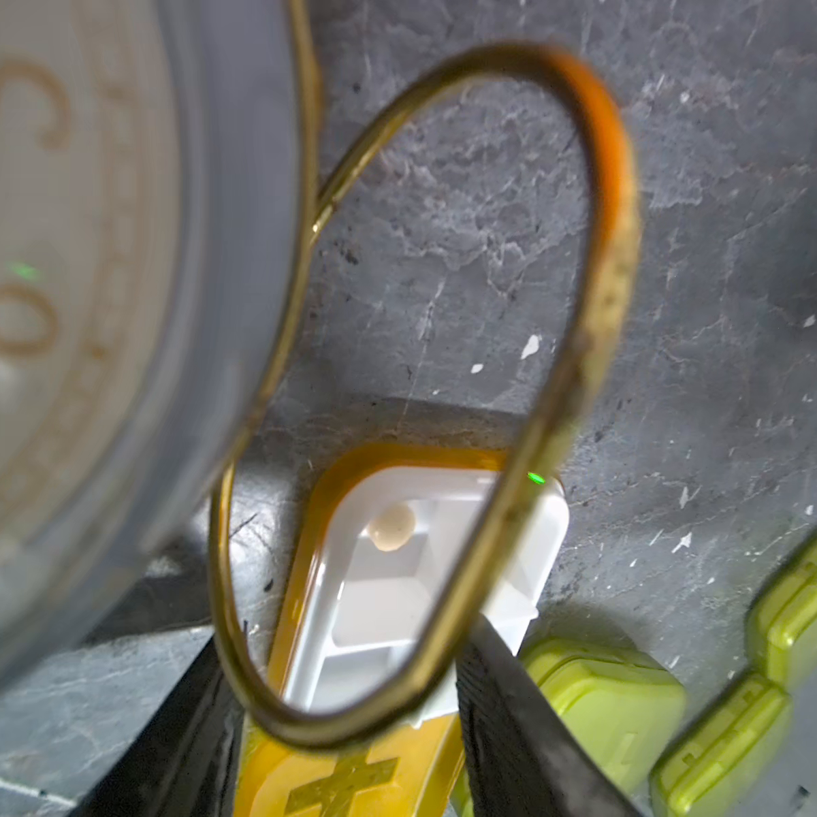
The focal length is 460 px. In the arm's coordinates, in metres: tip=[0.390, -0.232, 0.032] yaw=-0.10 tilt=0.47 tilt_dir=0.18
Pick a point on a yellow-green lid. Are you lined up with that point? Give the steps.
Yellow-green lid: at (805, 614)
Spot straight below the gripper: (330, 610)
Gap right in the image ≈ 0.249 m
Gap up in the image ≈ -0.098 m
Image right, in the arm's axes = (cos(yaw), sin(yaw)) = (cos(-0.10), sin(-0.10)) = (0.995, -0.100)
Image up, in the arm's axes = (-sin(yaw), cos(yaw)) = (0.100, 0.995)
Move = gap right × image right + gap up × image up = 0.249 × (0.995, -0.100) + (-0.098) × (0.100, 0.995) = (0.238, -0.122) m
Goal = tip + move = (0.390, -0.232) + (0.238, -0.122) = (0.628, -0.354) m
Length of the move = √(0.238² + (-0.122)²) = 0.267 m
Lined up (within 0.02 m)? 0.267 ≥ 0.02, so no
